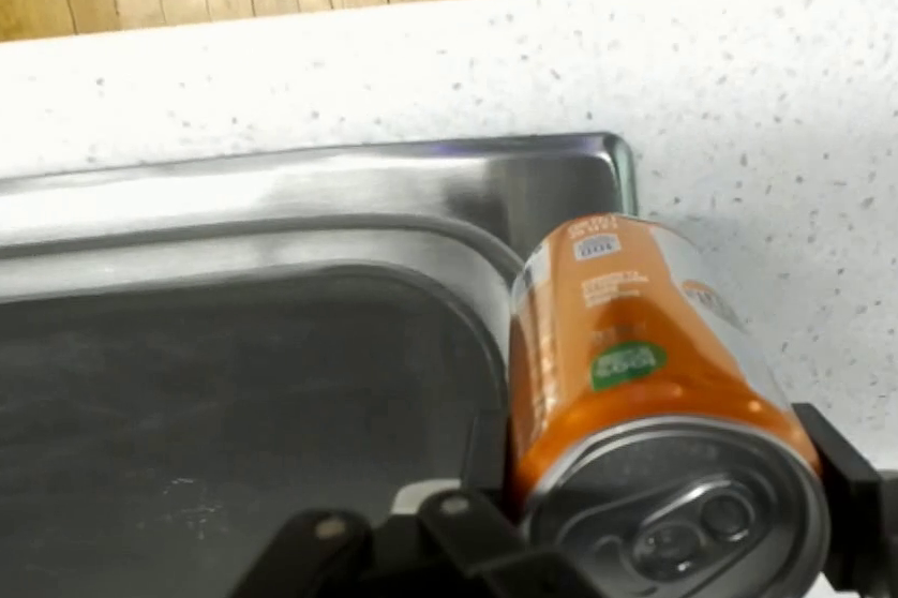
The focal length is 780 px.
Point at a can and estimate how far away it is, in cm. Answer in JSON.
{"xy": [664, 461], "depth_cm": 13.5}
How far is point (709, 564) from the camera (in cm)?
14.4
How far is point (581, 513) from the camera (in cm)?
14.0
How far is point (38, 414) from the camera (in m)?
0.42
